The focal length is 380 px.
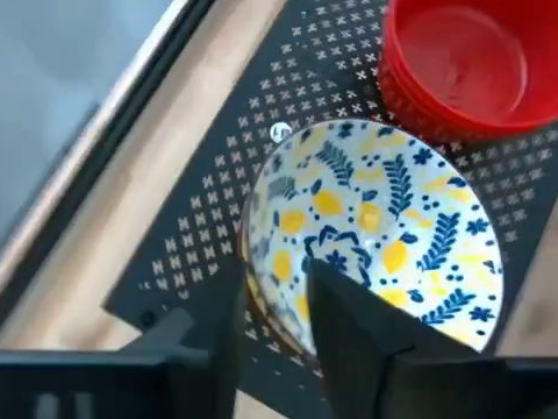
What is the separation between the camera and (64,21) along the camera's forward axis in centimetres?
135.2

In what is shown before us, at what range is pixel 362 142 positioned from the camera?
8.19 inches

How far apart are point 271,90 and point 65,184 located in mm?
240

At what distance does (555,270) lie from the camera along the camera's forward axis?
440mm

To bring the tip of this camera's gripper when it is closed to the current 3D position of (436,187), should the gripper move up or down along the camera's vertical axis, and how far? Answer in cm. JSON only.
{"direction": "up", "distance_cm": 3.2}

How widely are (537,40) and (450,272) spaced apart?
0.180 m

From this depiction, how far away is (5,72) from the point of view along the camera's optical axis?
4.215 feet

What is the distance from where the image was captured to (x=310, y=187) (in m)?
0.214

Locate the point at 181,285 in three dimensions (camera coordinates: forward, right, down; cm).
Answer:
(24.5, -6.5, 5.1)

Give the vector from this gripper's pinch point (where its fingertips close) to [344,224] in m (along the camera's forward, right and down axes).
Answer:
(0.110, 0.036, -0.012)

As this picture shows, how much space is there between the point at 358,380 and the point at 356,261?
0.148 m

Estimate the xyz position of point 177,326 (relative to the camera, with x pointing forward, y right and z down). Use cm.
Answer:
(6.4, -1.8, 2.0)

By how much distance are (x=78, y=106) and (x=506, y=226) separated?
1.386 m

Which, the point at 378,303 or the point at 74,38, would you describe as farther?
the point at 74,38

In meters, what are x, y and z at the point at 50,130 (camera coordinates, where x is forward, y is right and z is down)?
(1.255, -0.802, -0.276)

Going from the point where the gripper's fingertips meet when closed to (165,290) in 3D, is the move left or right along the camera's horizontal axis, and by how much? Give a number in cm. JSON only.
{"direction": "left", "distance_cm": 7.6}

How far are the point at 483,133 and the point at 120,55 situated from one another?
1.416 meters

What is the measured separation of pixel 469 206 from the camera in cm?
20.2

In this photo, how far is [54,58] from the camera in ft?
4.314

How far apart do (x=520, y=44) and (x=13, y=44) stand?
162.7 cm

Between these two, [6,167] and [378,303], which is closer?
[378,303]

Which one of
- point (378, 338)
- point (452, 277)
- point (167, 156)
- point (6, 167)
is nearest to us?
point (378, 338)

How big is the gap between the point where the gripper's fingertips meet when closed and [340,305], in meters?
0.032

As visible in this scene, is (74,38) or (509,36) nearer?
(509,36)

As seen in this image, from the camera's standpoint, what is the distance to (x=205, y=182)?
10.39 inches

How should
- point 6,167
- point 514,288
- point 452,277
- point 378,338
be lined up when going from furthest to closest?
point 6,167 → point 514,288 → point 452,277 → point 378,338

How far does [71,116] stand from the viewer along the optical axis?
1273mm
